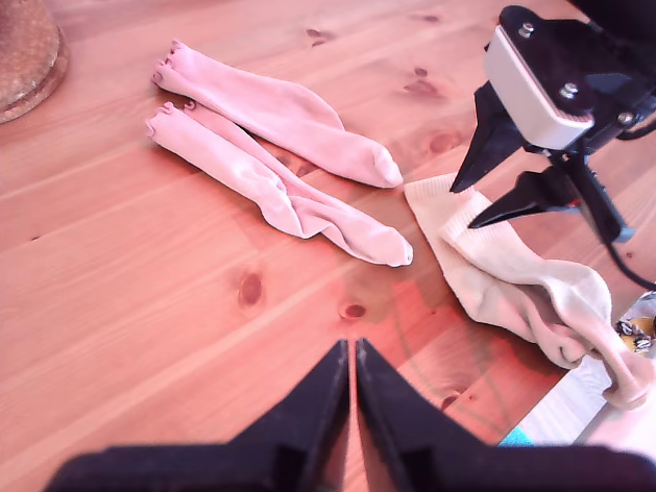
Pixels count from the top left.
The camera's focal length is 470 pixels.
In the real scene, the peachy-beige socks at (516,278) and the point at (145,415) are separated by 11.5 in, point to point.
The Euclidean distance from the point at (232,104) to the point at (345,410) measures 15.0 in.
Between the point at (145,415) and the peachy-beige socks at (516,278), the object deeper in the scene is the peachy-beige socks at (516,278).
